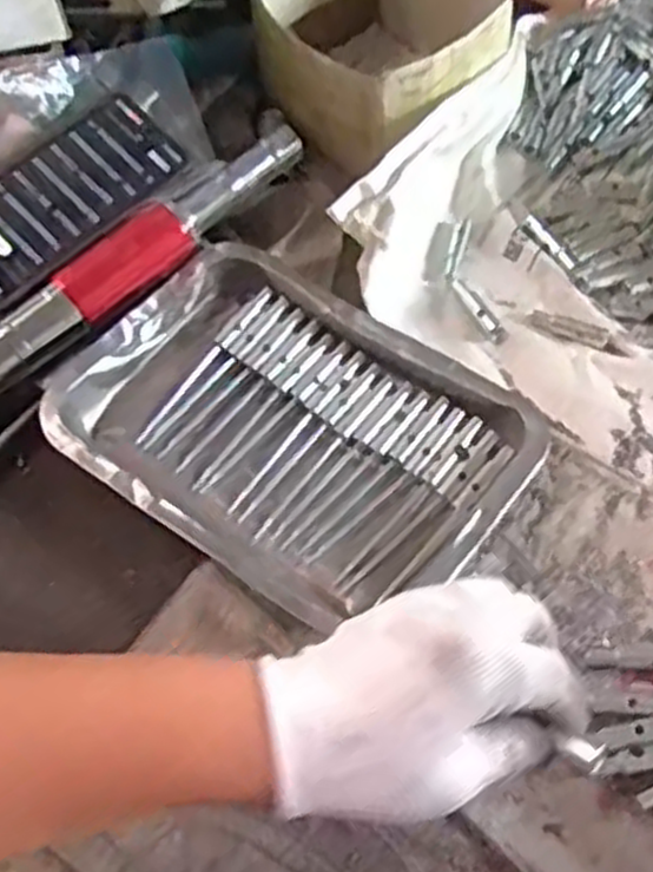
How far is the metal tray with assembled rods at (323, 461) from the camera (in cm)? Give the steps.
Opposite edges: (114, 323), (472, 565)
Physical size ≈ 24.7 cm
Apparent size = √((472 − 114)² + (565 − 323)²) = 432 px
Focal length ≈ 900 px
Depth = focal length × physical size ÷ apparent size = 900 × 24.7 ÷ 432 = 51.5 cm
